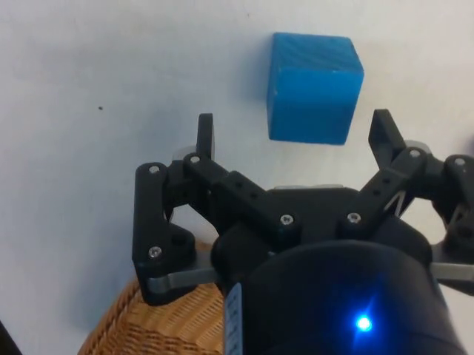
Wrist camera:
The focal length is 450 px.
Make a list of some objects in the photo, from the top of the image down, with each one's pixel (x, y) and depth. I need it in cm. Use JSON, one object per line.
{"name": "blue wooden cube", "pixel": [315, 81], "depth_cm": 25.1}
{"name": "brown wicker basket", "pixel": [192, 324], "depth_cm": 47.2}

